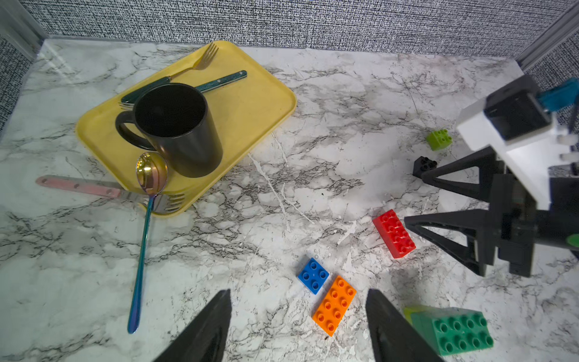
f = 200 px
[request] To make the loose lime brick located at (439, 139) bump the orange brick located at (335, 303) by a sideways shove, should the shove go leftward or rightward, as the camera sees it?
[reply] leftward
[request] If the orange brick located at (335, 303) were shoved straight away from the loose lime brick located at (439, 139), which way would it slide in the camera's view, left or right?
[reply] left
